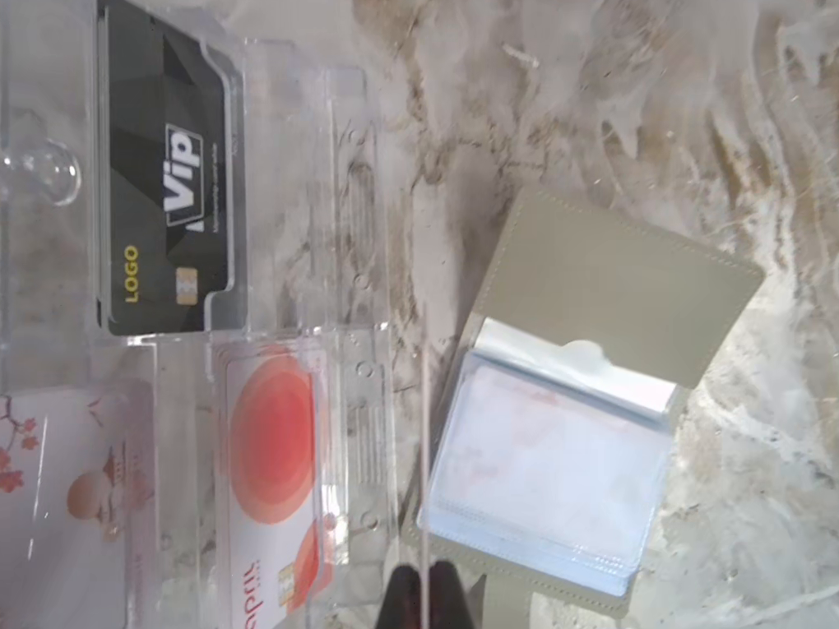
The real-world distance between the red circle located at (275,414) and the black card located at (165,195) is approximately 77 millimetres.
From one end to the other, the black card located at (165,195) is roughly 91 millimetres.
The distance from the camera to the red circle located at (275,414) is 193 millimetres.
